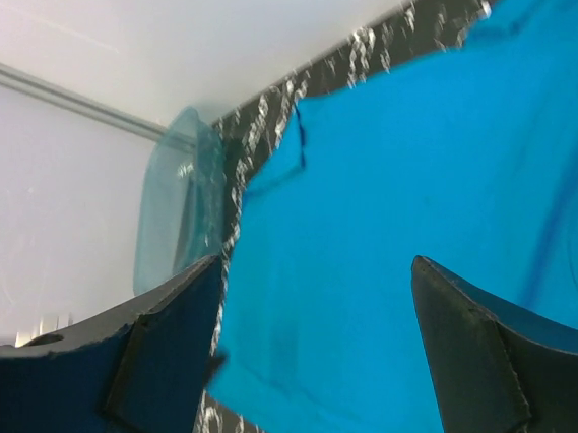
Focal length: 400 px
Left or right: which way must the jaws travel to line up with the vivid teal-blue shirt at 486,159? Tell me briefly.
Right, judging by the image.
